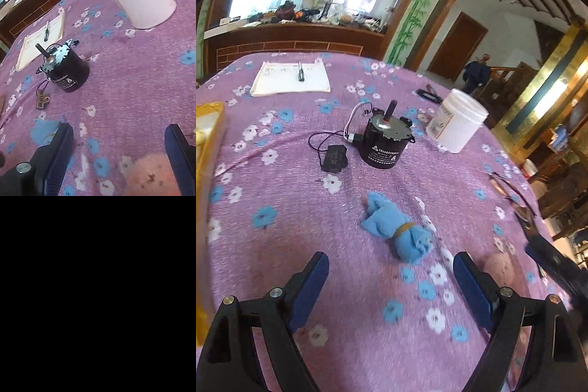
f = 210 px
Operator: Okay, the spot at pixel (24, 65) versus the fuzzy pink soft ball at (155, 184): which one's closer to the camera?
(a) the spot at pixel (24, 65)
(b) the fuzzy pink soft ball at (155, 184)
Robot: b
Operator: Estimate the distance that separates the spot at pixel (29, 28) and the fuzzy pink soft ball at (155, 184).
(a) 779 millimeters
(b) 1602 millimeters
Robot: a
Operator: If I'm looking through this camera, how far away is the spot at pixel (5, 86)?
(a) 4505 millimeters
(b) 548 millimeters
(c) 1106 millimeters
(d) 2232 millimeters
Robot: b
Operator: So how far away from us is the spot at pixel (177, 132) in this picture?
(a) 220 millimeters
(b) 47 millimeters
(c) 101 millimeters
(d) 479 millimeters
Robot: c
